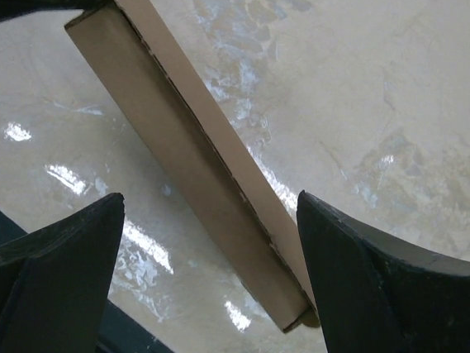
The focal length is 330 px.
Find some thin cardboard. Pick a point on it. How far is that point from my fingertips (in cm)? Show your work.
Where the fingertips would meet: at (209, 198), depth: about 14.9 cm
Thin cardboard: at (124, 39), depth: about 16.7 cm
Forward = object depth - fingertip depth = 16.7 - 14.9 = 1.8 cm
Right of the fingertips: about -4.4 cm
Down from the fingertips: about -8.0 cm
Distance = sqrt(forward^2 + right^2 + down^2) = sqrt(1.8^2 + (-4.4)^2 + (-8.0)^2) = 9.3 cm
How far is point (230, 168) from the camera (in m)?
0.169
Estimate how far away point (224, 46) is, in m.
0.310
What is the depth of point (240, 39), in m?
0.311
